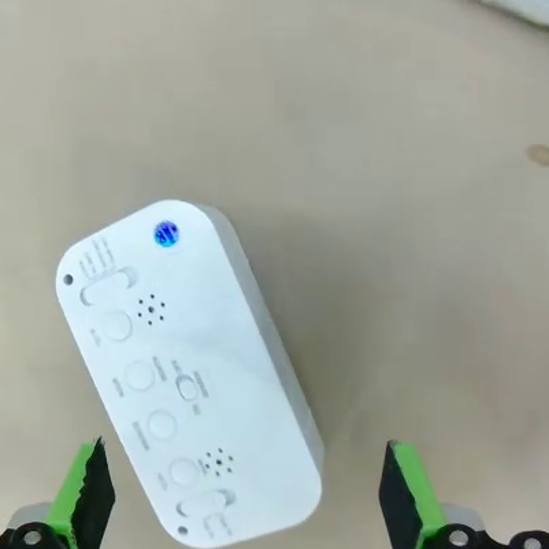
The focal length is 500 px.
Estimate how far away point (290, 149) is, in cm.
21.0
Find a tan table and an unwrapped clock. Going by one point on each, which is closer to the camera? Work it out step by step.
Tan table: at (437, 245), depth ≈ 20.3 cm
Unwrapped clock: at (188, 374), depth ≈ 18.0 cm
Compare the depths: 18.0 < 20.3
Closer to the camera: unwrapped clock
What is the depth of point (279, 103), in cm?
20.8
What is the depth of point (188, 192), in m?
0.22
